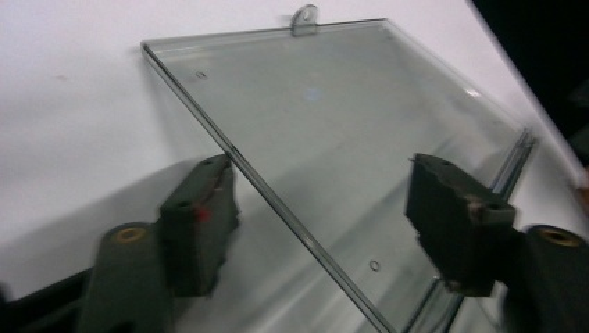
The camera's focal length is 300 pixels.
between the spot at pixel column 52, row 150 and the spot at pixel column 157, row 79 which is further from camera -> The spot at pixel column 157, row 79
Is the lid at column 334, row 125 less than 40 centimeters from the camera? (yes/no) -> Yes
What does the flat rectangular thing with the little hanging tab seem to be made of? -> It seems to be made of clear, see-through plastic.
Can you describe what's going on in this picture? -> Two dark gripper fingers reach in from the lower left and right, on either side of a flat, transparent rectangular item with a small tab on its far edge. It lies on a plain, pale surface, and the upper right corner of the view is dark.
